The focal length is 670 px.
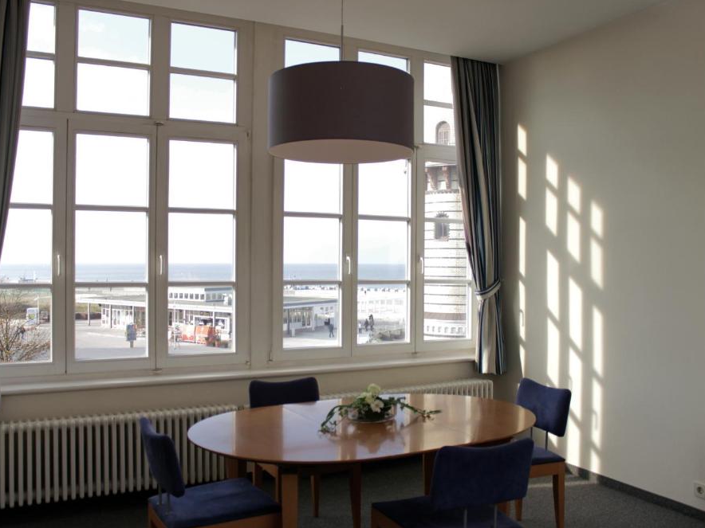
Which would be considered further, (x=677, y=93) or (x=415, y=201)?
(x=415, y=201)

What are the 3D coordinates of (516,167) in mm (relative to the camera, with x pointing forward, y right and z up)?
(5790, 1407, 829)

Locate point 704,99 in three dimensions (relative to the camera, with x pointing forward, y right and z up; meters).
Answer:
(4.29, 2.23, 1.04)

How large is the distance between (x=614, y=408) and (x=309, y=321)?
235 cm

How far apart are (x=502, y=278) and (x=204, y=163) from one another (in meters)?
2.77

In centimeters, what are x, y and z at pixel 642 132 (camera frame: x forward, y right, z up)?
(470, 202, 92)

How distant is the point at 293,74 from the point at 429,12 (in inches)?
78.6

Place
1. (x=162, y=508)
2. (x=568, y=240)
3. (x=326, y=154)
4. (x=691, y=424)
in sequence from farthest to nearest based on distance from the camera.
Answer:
(x=568, y=240), (x=691, y=424), (x=326, y=154), (x=162, y=508)

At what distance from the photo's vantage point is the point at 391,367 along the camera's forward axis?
5442 millimetres

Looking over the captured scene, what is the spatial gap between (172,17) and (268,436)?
316cm

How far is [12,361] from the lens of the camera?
4396mm

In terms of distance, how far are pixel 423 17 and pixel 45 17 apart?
259 centimetres

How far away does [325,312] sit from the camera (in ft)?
17.7

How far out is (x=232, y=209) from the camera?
501 cm

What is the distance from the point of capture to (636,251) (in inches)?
186

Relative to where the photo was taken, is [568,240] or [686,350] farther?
[568,240]

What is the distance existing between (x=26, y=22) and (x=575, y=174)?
400 centimetres

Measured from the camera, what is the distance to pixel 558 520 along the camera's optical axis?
12.6ft

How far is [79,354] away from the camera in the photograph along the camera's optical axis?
4.57m

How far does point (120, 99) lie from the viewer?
4693 mm

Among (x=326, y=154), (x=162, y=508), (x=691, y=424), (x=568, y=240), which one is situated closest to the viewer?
(x=162, y=508)

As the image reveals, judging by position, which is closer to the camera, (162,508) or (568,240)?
(162,508)

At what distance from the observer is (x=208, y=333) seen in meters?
4.95
